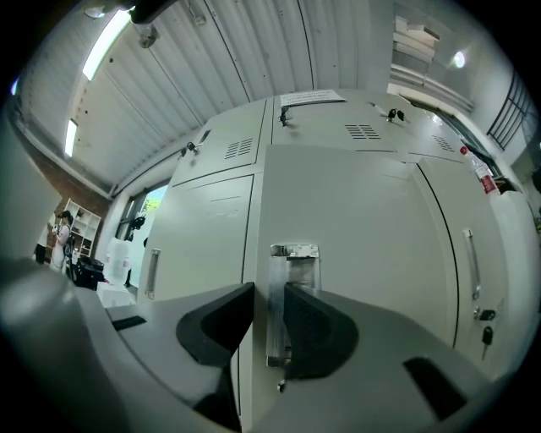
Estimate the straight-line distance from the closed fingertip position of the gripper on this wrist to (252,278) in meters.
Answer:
0.056

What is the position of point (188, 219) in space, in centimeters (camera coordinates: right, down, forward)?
(-16.2, -0.1, 23.2)

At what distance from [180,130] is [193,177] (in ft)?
6.385

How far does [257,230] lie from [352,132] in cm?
29.0

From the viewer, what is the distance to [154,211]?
1.661 meters

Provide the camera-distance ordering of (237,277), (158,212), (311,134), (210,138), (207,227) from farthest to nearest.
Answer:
(210,138)
(158,212)
(311,134)
(207,227)
(237,277)

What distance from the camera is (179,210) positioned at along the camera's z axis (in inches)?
9.96

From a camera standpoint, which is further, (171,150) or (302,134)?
(171,150)

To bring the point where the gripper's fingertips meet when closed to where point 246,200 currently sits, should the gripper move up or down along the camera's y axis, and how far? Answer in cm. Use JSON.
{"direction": "up", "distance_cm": 8.6}

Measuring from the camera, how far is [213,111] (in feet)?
4.037

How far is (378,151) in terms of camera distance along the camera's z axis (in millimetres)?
183

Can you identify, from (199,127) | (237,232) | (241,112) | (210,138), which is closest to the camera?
(237,232)

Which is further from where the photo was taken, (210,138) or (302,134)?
(210,138)

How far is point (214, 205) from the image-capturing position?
0.743 ft

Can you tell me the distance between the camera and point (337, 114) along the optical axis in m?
0.259

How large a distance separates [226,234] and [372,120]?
0.431 meters

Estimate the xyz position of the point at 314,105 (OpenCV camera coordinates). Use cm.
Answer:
(13.9, -35.5, 30.5)

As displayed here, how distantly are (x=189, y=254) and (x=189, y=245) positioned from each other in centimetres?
1.6

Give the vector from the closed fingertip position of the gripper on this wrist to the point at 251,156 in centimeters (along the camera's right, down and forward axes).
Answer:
(-3.2, -18.9, 15.0)

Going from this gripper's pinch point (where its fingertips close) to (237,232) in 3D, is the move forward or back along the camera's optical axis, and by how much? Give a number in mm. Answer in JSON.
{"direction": "forward", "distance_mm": 82}

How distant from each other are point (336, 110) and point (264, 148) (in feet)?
0.822

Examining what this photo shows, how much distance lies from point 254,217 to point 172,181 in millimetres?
315

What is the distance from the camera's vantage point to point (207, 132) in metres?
0.403

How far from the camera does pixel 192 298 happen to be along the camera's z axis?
0.223 feet

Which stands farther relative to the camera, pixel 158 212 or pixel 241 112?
pixel 241 112

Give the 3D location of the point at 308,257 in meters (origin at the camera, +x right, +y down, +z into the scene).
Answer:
(0.036, 0.035, 0.115)

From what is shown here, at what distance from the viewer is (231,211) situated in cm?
20.9
